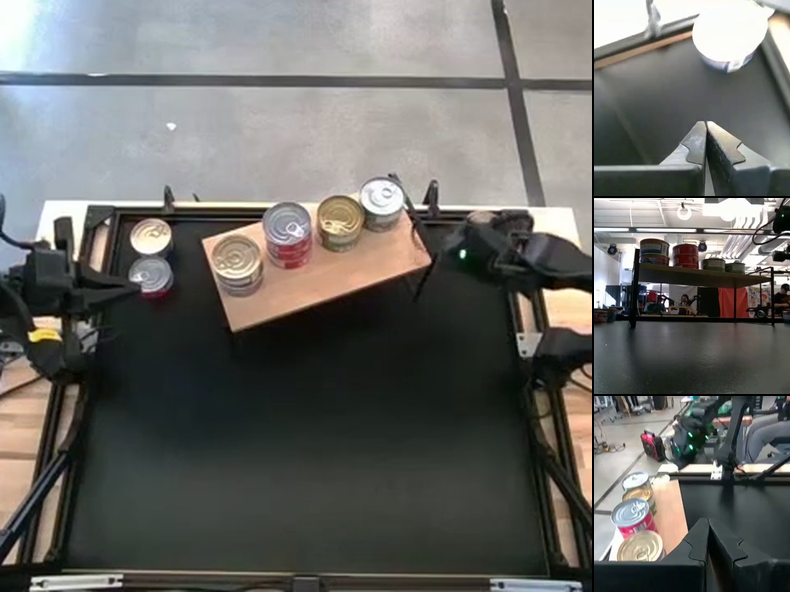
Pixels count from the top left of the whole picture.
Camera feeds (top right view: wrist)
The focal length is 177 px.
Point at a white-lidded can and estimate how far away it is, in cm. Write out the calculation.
Location: (729, 33)
Endpoints: (698, 17), (757, 45)
Span in the image = sqrt((757 - 698)**2 + (45 - 17)**2) = 65 px
Real span ~ 8.6 cm
Depth = focal length * real span / span in the image = 177 * 8.6 / 65 = 23.4 cm
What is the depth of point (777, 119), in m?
0.228
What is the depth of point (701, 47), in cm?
22.2
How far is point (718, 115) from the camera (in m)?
0.241
